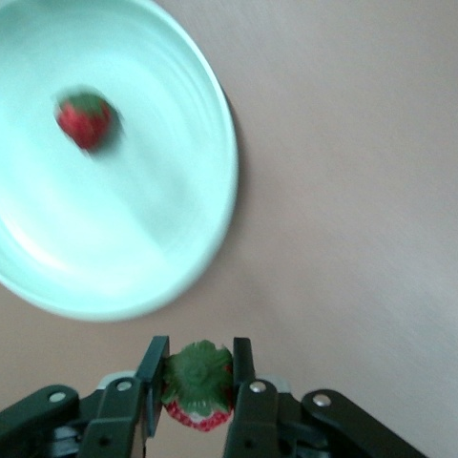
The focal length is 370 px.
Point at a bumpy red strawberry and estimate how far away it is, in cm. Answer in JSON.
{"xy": [197, 377], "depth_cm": 13.3}
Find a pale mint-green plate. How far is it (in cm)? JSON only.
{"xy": [98, 238], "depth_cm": 25.0}
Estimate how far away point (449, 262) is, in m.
0.221
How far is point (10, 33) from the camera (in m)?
0.224
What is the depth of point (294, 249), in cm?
23.5
